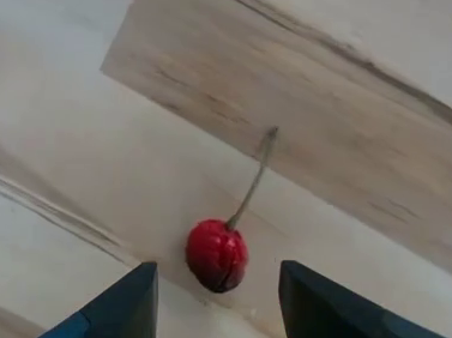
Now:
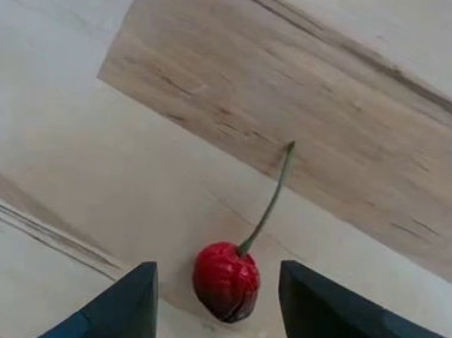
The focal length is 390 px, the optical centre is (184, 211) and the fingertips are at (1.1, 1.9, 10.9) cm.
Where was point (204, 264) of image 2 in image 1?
[196, 238]
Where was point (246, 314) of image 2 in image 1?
[234, 284]
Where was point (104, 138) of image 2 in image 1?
[106, 125]
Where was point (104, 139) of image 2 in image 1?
[106, 126]
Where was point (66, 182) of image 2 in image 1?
[72, 165]
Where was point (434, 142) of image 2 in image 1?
[408, 128]
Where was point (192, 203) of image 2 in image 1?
[184, 182]
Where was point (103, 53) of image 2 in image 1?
[106, 48]
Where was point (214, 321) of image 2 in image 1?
[206, 295]
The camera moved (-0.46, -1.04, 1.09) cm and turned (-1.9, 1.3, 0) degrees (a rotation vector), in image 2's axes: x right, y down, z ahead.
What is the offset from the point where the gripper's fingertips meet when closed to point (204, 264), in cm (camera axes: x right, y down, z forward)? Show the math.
In image 1: (196, 238)
Lens distortion: small
With the camera's turn undone = (196, 238) rotated by (1.9, -1.3, 0) degrees = (187, 225)
Shift in y = 225 - 264 = -39 px
Pixels from centre = 225 - 211 = 14 px
Depth = (focal length · move down - pixels from centre · move ahead) / shift = (390 · (-1.04) - 14 · 1.09) / (-39) = (-405.6 - 15.26) / (-39) = -420.86 / (-39) = 10.8 cm
Right of the camera = (x - centre x) · depth / focal length = (204 - 184) · 10.8 / 390 = 0.6 cm
Down from the camera = (y - centre y) · depth / focal length = (264 - 211) · 10.8 / 390 = 1.5 cm
Offset = (right, down, depth) - fingertips = (0.6, 1.5, 10.8) - (1.1, 1.9, 10.9) = (-0.5, -0.4, -0.1) cm
Is that point where the fingertips would close? yes
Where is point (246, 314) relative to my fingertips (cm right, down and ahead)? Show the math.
In image 1: (234, 284)
Lens distortion: small
With the camera's turn undone = (234, 284) rotated by (1.9, -1.3, 0) degrees = (225, 271)
Shift in y = 271 - 314 = -43 px
Pixels from centre = 271 - 211 = 60 px
Depth = (focal length · move down - pixels from centre · move ahead) / shift = (390 · (-1.04) - 60 · 1.09) / (-43) = (-405.6 - 65.4) / (-43) = -471 / (-43) = 11.0 cm
Right of the camera = (x - centre x) · depth / focal length = (246 - 184) · 11.0 / 390 = 1.7 cm
Down from the camera = (y - centre y) · depth / focal length = (314 - 211) · 11.0 / 390 = 2.9 cm
Offset = (right, down, depth) - fingertips = (1.7, 2.9, 11.0) - (1.1, 1.9, 10.9) = (0.6, 1.0, 0.1) cm
Is that point where the fingertips would close? maybe
